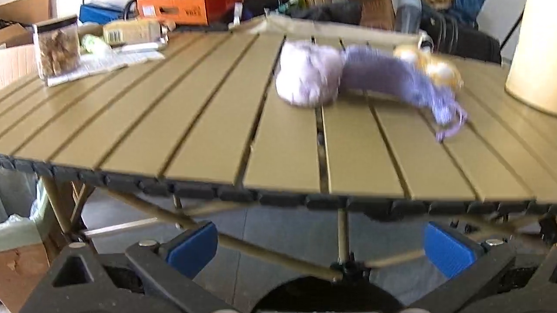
(1) Interpolating halfway from the crumpled lilac wad located at (308, 79) toward the cream thermos jug located at (556, 27), is the new point to the left or right of where you started?
Solution: right
(2) If the aim is to nudge the purple wrapper located at (404, 81) so it ends up further from the crumpled lilac wad located at (308, 79), should the gripper contact the purple wrapper located at (404, 81) on its left or right side from the camera's perspective?
Solution: left
